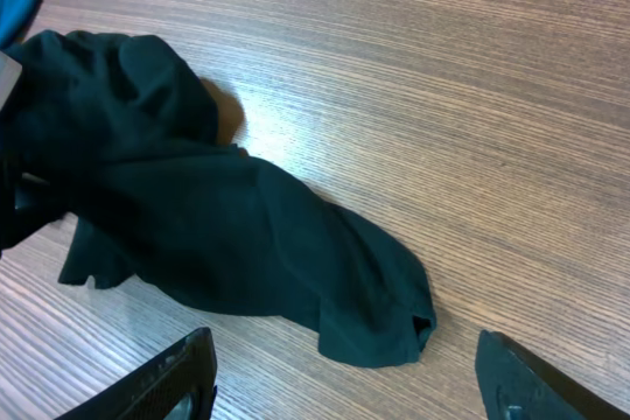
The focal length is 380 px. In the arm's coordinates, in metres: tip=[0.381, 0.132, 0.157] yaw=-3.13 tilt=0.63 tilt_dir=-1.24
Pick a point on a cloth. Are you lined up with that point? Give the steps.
Cloth: at (203, 222)
Spot straight below the gripper: (408, 302)
Gap right in the image ≈ -0.146 m
Gap up in the image ≈ 0.054 m
Image right, in the arm's axes = (cos(yaw), sin(yaw)) = (cos(-3.13), sin(-3.13)) = (-1.000, -0.012)
Image up, in the arm's axes = (-sin(yaw), cos(yaw)) = (0.012, -1.000)
Move = gap right · image right + gap up · image up = -0.146 · (-1.000, -0.012) + 0.054 · (0.012, -1.000) = (0.147, -0.052) m
Target = tip + move = (0.381, 0.132) + (0.147, -0.052) = (0.528, 0.080) m
Length of the move = √(0.147² + (-0.052)²) = 0.156 m
Lined up (within 0.02 m)? 0.156 ≥ 0.02, so no
